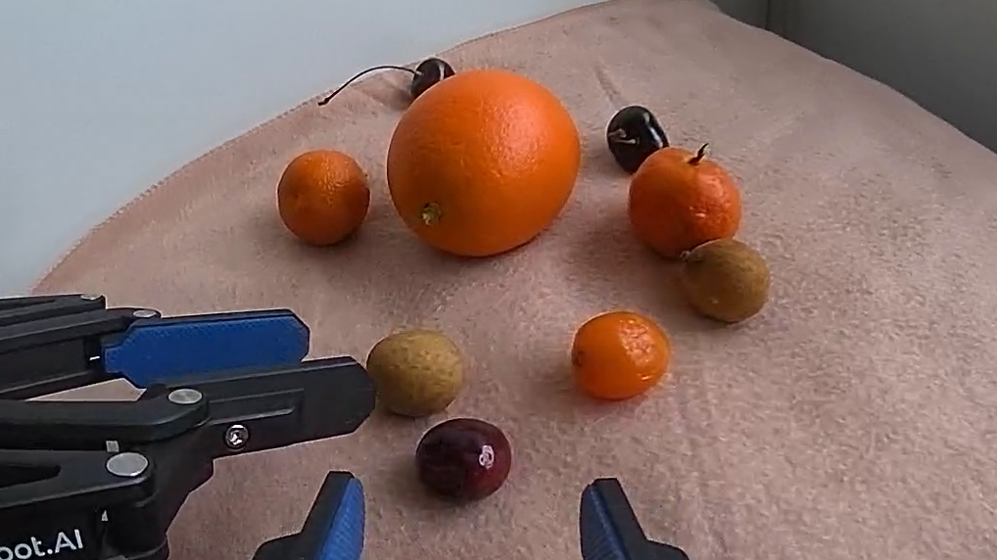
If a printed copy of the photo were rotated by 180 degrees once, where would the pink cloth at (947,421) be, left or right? Left
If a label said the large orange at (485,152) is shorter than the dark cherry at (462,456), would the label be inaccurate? Yes
